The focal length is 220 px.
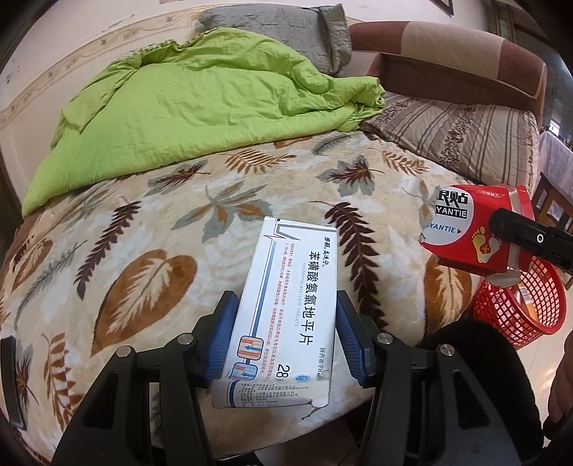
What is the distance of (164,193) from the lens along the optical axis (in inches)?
15.05

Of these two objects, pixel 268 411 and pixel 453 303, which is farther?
pixel 453 303

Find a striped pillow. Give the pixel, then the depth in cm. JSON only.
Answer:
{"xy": [462, 136], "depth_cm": 42.4}

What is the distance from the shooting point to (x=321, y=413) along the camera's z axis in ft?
0.480

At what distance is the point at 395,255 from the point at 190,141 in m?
0.521

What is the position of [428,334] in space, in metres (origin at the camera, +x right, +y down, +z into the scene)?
(0.154, 0.103, 0.185)

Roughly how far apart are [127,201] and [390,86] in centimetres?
107.4

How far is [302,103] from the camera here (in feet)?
1.974

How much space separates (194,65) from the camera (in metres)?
0.560

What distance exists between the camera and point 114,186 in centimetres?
41.8

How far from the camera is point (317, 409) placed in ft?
0.488

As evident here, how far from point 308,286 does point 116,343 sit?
207mm

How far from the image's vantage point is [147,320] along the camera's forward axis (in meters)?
0.184

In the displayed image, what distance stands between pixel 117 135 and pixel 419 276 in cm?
72.2

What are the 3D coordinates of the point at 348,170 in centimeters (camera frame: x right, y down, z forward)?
(13.1, -14.1, 42.9)

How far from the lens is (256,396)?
0.077 m

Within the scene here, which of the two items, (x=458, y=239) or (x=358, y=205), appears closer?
(x=458, y=239)

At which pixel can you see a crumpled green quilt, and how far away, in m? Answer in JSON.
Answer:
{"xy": [186, 107], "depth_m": 0.502}

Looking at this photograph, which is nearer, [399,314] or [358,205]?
[399,314]

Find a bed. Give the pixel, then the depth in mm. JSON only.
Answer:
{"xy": [150, 251], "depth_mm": 265}
